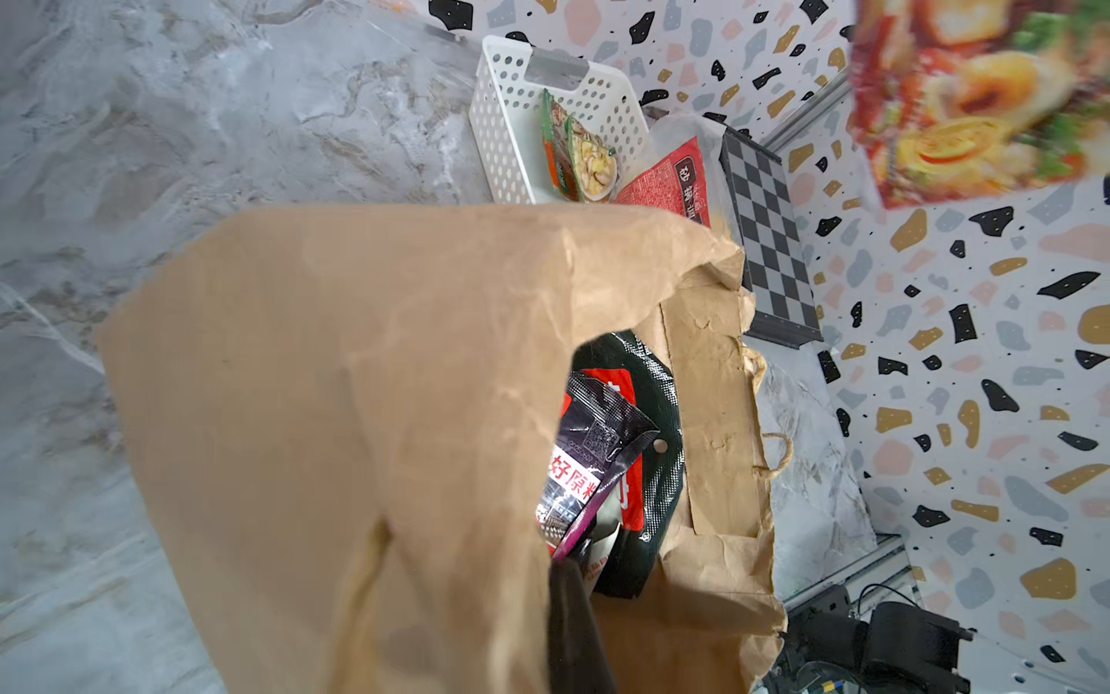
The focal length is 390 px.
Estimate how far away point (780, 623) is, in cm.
20.1
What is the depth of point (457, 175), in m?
0.432
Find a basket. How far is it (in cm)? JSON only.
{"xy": [518, 68], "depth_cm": 43.9}
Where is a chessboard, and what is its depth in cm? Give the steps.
Location: (776, 278)
Edges: (744, 136), (787, 345)
Span in the image = √((787 - 744)² + (345 - 136)²) = 213 px
True span ≈ 37.0 cm
Distance from the camera = focal length · true span / span in the image = 390 · 37.0 / 213 = 67.7 cm
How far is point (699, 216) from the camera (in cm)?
35.4
